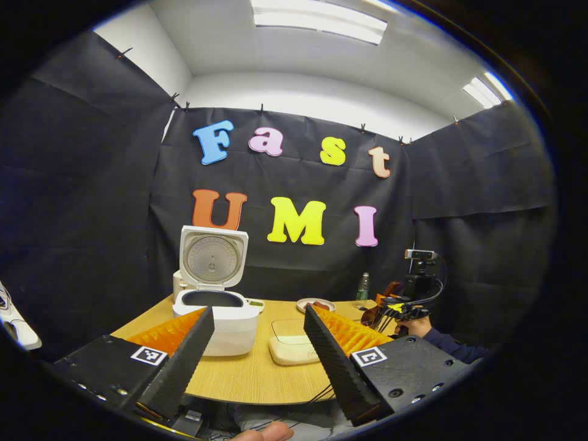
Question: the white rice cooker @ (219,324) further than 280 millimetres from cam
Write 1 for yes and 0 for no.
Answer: 1

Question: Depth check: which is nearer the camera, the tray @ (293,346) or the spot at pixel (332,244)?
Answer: The tray @ (293,346) is closer.

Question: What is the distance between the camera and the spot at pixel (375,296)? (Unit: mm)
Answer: I'd estimate 1057 millimetres.

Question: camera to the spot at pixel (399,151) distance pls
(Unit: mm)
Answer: I'd say 1200 millimetres.

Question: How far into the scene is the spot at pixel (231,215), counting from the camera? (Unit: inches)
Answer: The camera is 40.9 inches from the spot at pixel (231,215).

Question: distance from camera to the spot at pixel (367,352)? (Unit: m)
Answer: 0.070 metres.

